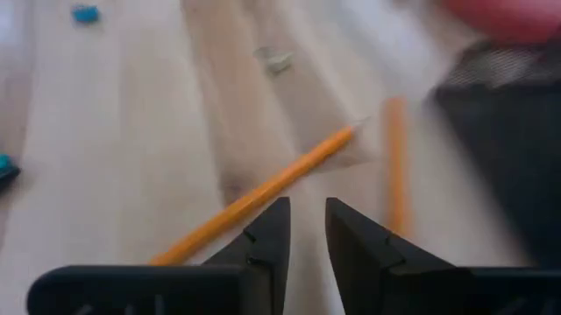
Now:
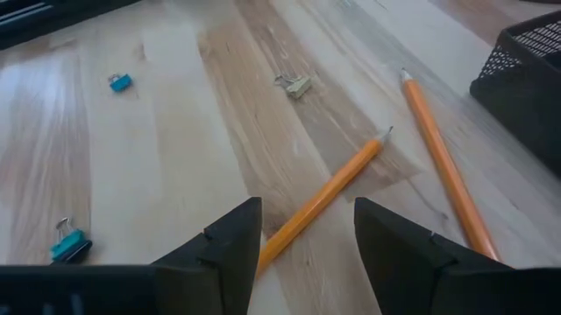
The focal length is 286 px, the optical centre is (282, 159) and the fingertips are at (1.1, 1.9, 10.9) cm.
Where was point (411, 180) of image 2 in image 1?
[370, 164]
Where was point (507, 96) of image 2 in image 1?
[464, 104]
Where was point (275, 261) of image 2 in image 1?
[232, 227]
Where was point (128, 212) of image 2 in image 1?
[72, 146]
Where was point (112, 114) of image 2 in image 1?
[70, 43]
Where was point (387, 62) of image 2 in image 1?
[364, 57]
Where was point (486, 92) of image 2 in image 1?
[446, 97]
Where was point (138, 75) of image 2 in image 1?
[106, 11]
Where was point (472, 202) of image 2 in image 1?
[410, 194]
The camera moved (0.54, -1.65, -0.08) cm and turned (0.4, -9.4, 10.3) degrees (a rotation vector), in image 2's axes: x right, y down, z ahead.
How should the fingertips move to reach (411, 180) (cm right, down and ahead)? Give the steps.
In image 1: (370, 164)
Lens distortion: small
Without the rotation = (370, 164) rotated by (-0.4, 9.4, -10.3) degrees = (424, 145)
Parallax in y = 145 - 180 = -35 px
Pixels from centre = 145 - 159 = -14 px
Depth = (focal length * move down - pixels from centre * move ahead) / parallax = (286 * (-1.65) - (-14) * (-0.08)) / (-35) = (-471.9 - 1.12) / (-35) = -473.02 / (-35) = 13.5 cm
Right of the camera = (x - centre x) * depth / focal length = (411 - 282) * 13.5 / 286 = 6.1 cm
Down from the camera = (y - centre y) * depth / focal length = (180 - 159) * 13.5 / 286 = 1.0 cm
Offset = (right, down, depth) - fingertips = (6.1, 1.0, 13.5) - (1.1, 1.9, 10.9) = (5.0, -0.9, 2.6) cm
Between the fingers? no
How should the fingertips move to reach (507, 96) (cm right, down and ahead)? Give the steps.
In image 1: (464, 104)
Lens distortion: small
Without the rotation = (464, 104) rotated by (-0.4, 9.4, -10.3) degrees = (523, 59)
Parallax in y = 59 - 96 = -37 px
Pixels from centre = 59 - 159 = -100 px
Depth = (focal length * move down - pixels from centre * move ahead) / parallax = (286 * (-1.65) - (-100) * (-0.08)) / (-37) = (-471.9 - 8) / (-37) = -479.9 / (-37) = 13.0 cm
Right of the camera ~ 10.4 cm
Down from the camera ~ -2.9 cm
Offset = (right, down, depth) - fingertips = (10.4, -2.9, 13.0) - (1.1, 1.9, 10.9) = (9.3, -4.8, 2.1) cm
Between the fingers? no
